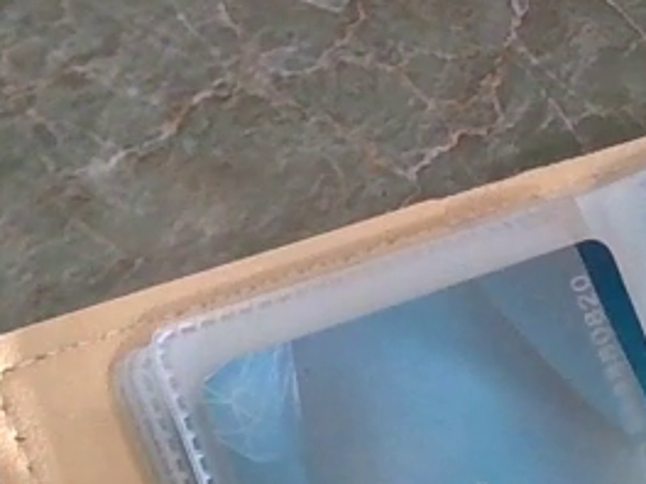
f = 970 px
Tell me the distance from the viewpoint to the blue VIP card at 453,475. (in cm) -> 10.6 cm
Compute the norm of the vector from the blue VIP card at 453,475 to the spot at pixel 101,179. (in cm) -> 5.2 cm
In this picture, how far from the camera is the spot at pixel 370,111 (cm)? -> 13.1 cm
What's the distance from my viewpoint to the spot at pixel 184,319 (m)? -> 0.107 m
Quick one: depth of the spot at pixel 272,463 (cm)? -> 10.1 cm
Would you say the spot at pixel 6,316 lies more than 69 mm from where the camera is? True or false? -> True
